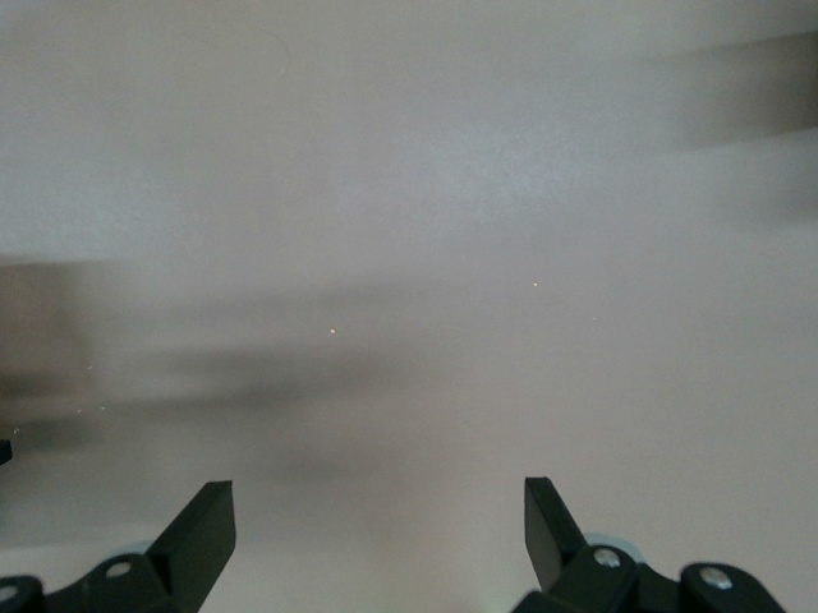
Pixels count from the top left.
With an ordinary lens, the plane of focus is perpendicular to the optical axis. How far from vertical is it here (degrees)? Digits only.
80
